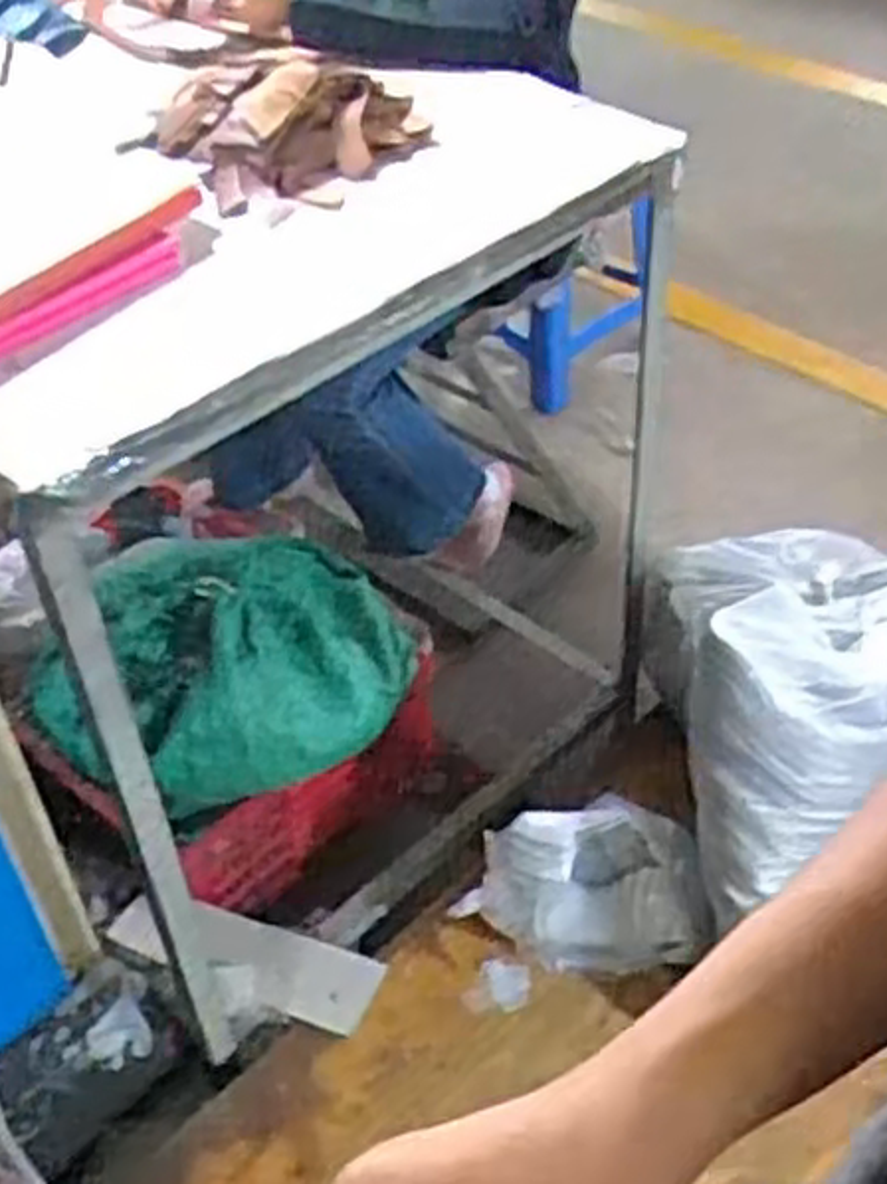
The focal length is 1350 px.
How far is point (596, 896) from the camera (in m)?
1.39
